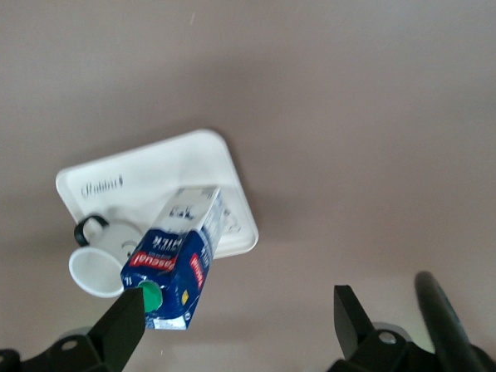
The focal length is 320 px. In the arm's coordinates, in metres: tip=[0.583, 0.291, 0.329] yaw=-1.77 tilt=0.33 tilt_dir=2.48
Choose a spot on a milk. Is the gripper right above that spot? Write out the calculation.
Milk: at (179, 260)
Where the gripper would land: (284, 123)
Offset right in the image ~ -0.107 m
Offset up in the image ~ -0.118 m
Image right, in the arm's axes = (cos(yaw), sin(yaw)) = (cos(-1.77), sin(-1.77)) = (-0.198, -0.980)
Image up, in the arm's axes = (-sin(yaw), cos(yaw)) = (0.980, -0.198)
Move = offset right * image right + offset up * image up = -0.107 * (-0.198, -0.980) + (-0.118) * (0.980, -0.198) = (-0.094, 0.128) m
Target = tip + move = (0.583, 0.291) + (-0.094, 0.128) = (0.489, 0.419) m
Distance to move = sqrt((-0.094)**2 + 0.128**2) = 0.159 m
Lined up (within 0.02 m)? 0.159 >= 0.02, so no
